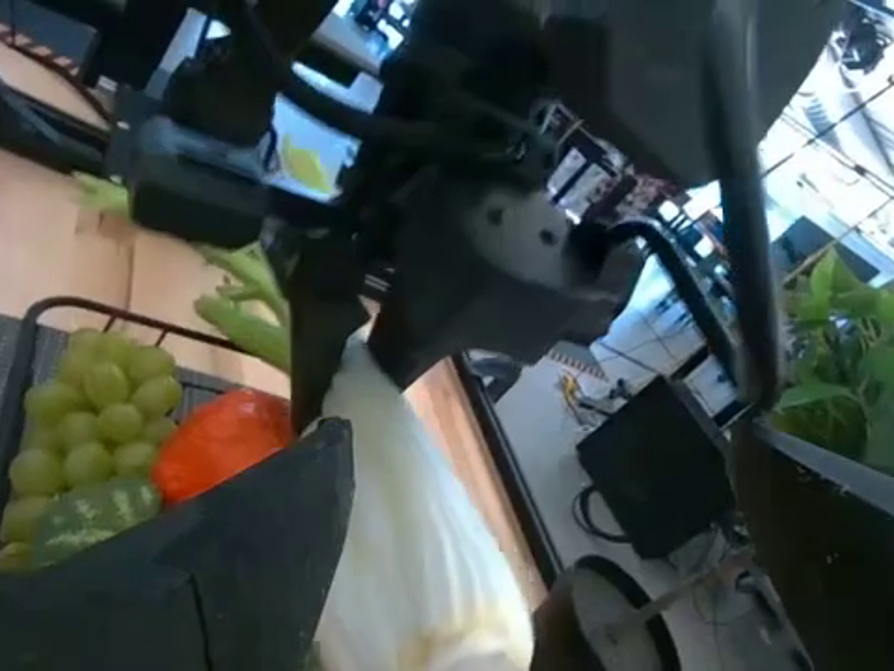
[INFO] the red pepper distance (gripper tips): 7 in
